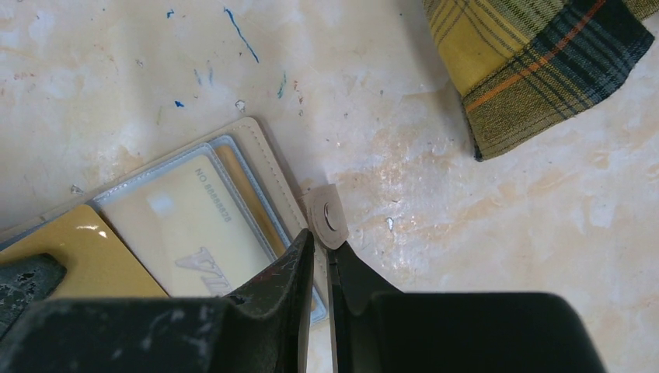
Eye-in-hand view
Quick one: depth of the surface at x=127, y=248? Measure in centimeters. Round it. 15cm
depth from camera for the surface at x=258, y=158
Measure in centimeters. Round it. 15cm
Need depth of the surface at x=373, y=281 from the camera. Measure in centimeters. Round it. 9cm
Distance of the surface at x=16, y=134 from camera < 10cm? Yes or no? No
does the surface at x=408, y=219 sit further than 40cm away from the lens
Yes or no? No
